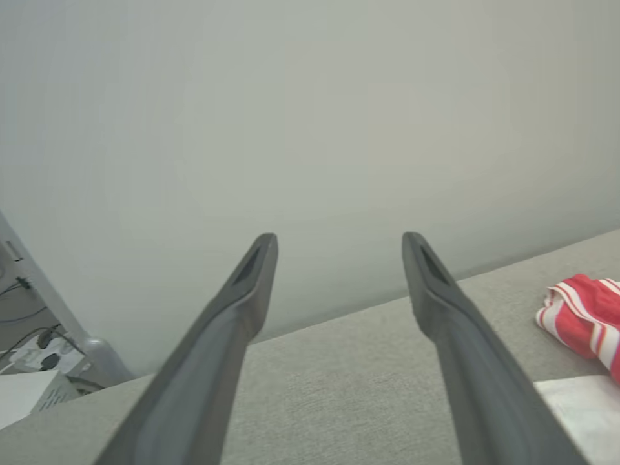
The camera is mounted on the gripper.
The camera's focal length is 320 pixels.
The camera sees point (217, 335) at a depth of 7.1 cm.
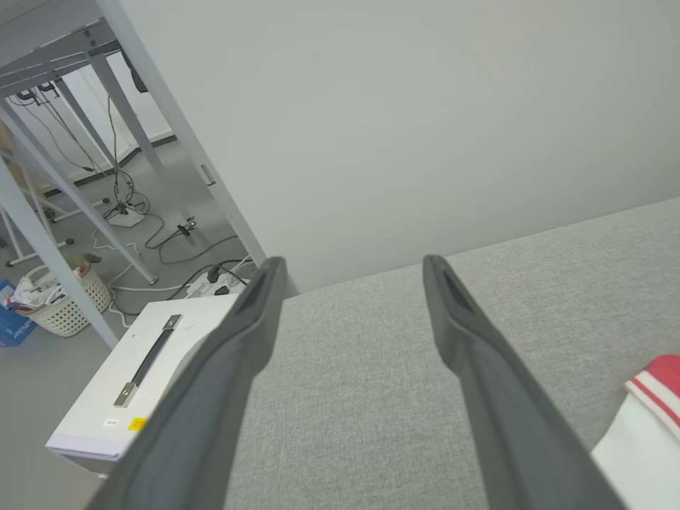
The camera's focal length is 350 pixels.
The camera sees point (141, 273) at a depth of 128.3 cm.
